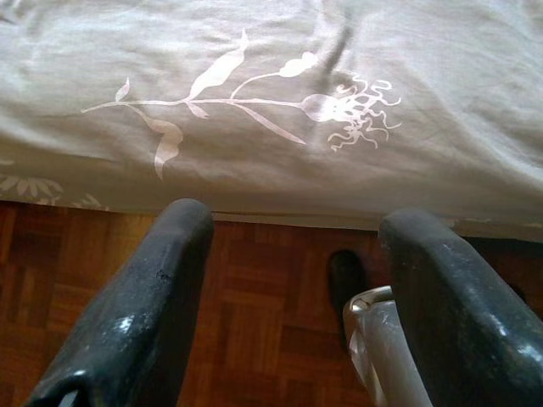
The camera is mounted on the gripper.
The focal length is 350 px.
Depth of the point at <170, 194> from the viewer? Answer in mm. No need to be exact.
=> 332mm
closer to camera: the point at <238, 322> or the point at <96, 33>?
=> the point at <96, 33>
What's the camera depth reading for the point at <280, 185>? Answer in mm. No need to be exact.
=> 291mm
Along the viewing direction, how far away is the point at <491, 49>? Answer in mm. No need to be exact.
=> 246mm
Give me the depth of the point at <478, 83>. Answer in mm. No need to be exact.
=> 245mm
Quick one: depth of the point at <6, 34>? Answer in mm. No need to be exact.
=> 317mm
